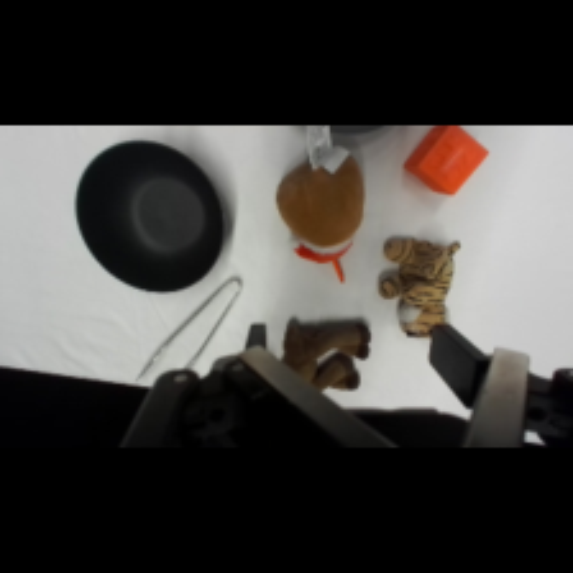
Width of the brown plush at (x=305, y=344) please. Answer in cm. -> 12.1cm.
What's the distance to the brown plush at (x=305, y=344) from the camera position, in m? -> 0.433m.
